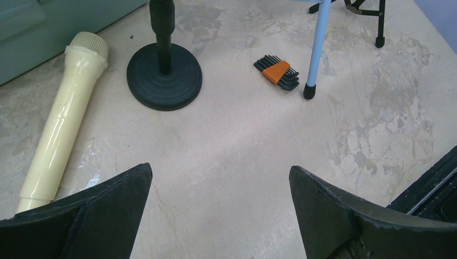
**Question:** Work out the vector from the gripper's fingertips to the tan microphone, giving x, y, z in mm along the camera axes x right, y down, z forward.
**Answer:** (-176, -124, 143)

